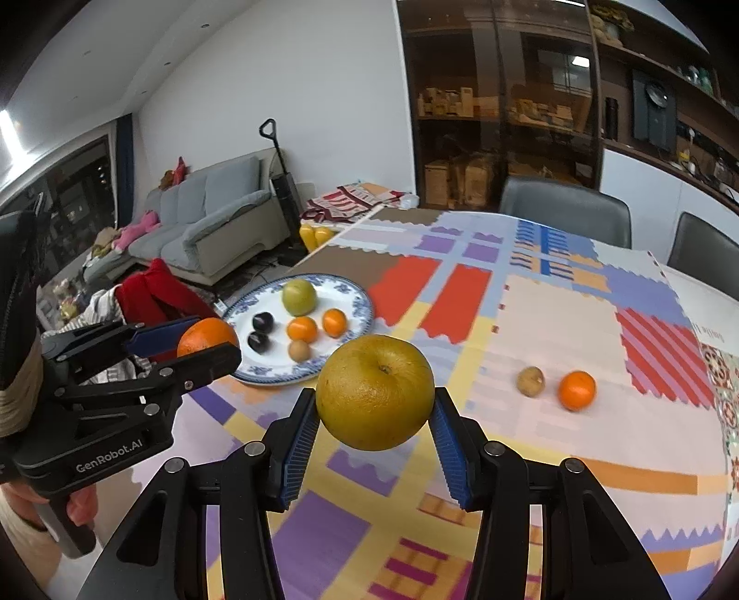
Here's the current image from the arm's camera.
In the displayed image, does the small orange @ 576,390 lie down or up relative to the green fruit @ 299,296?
down
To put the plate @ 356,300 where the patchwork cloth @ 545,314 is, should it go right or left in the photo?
right
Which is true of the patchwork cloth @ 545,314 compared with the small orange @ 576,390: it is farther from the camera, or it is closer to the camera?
farther
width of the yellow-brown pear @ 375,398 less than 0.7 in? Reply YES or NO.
NO
